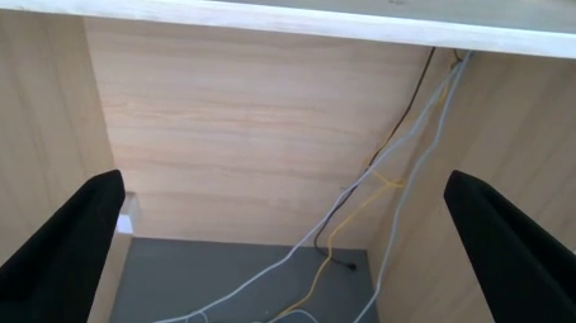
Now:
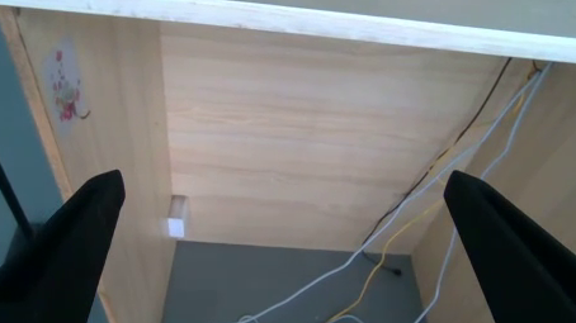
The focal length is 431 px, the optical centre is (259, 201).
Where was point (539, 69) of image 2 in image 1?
[460, 58]
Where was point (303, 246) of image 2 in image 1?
[258, 241]
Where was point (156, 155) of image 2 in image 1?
[88, 149]
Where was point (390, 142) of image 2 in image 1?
[327, 135]
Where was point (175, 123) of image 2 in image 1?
[112, 119]
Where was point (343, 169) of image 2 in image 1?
[285, 163]
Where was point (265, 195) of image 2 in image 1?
[213, 190]
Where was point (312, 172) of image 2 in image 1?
[255, 167]
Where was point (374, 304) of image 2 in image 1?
[326, 299]
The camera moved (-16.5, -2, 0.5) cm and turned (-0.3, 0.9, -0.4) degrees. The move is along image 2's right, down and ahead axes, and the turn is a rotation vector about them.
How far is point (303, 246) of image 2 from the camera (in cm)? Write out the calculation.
In image 1: (258, 241)
Lens distortion: small
Corrected for the turn = (258, 241) rotated by (0.3, -0.9, 0.4) degrees = (251, 239)
Shift in x = 251 - 303 = -52 px
Pixels from centre = 251 - 259 = -8 px
Depth = (focal length × move right - pixels from centre × move ahead) / shift = (431 × (-16.5) - (-8) × 0.5) / (-52) = (-7111.5 - (-4)) / (-52) = -7107.5 / (-52) = 136.7 cm
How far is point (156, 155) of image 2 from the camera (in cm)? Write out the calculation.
In image 1: (88, 149)
Lens distortion: small
Corrected for the turn = (88, 149) rotated by (0.3, -0.9, 0.4) degrees = (80, 145)
Shift in x = 80 - 156 = -76 px
Pixels from centre = 80 - 259 = -179 px
Depth = (focal length × move right - pixels from centre × move ahead) / shift = (431 × (-16.5) - (-179) × 0.5) / (-76) = (-7111.5 - (-89.5)) / (-76) = -7022 / (-76) = 92.4 cm
